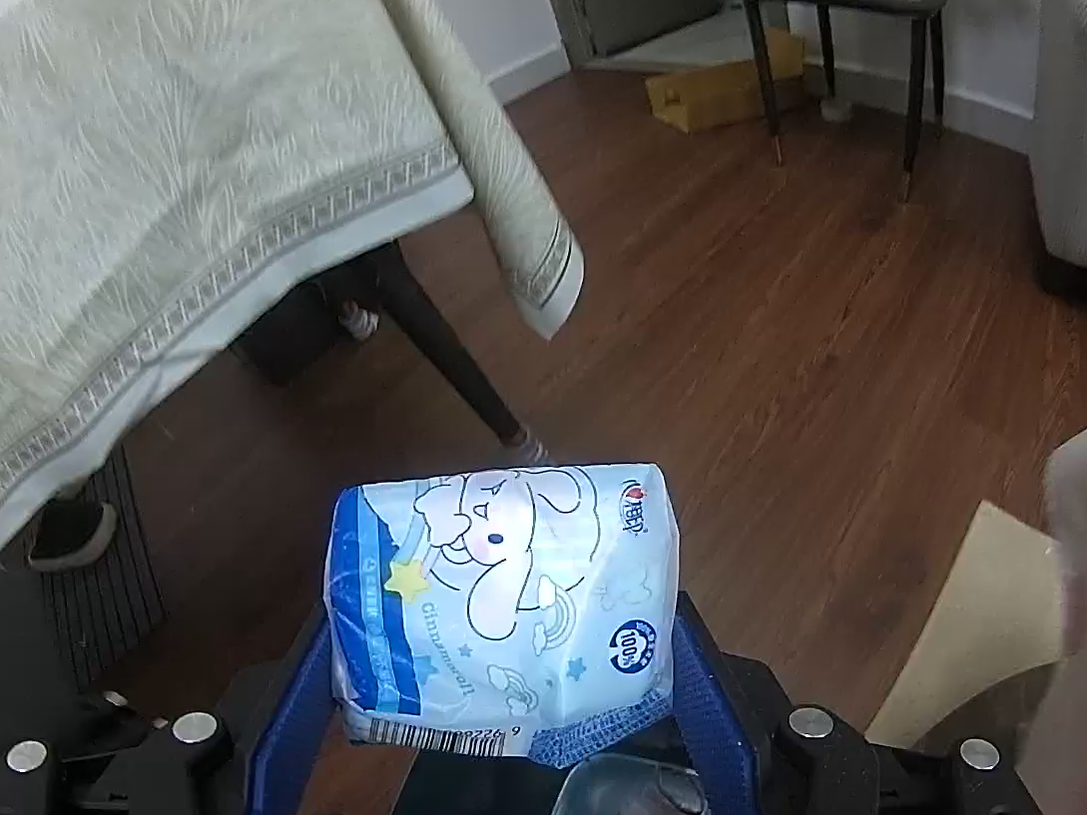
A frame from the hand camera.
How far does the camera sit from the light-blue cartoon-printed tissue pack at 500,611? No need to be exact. 108 mm
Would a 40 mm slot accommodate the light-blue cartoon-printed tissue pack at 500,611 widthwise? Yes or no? no
